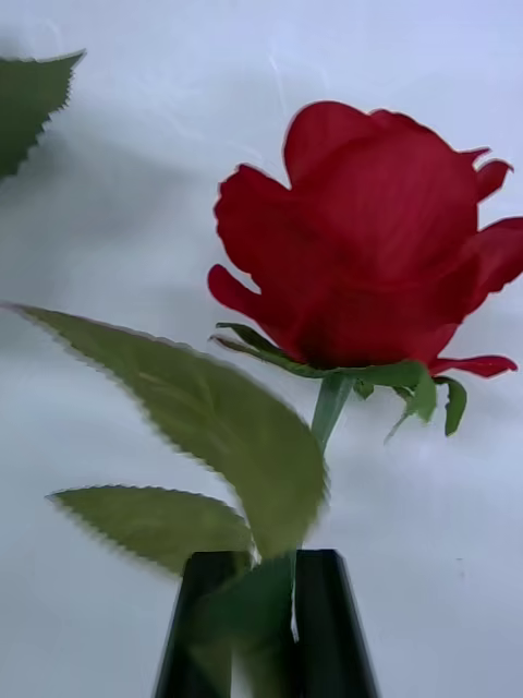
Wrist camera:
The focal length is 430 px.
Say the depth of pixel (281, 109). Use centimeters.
15.6 centimeters
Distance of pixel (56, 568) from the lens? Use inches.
7.5 inches
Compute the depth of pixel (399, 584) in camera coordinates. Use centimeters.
16.6 centimeters
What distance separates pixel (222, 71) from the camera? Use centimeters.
15.8 centimeters
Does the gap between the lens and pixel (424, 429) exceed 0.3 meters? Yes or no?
no
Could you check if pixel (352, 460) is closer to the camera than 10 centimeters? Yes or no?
no
